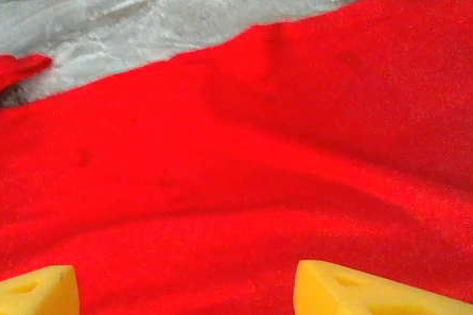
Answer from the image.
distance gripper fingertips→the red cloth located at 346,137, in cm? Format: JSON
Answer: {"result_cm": 17.1}
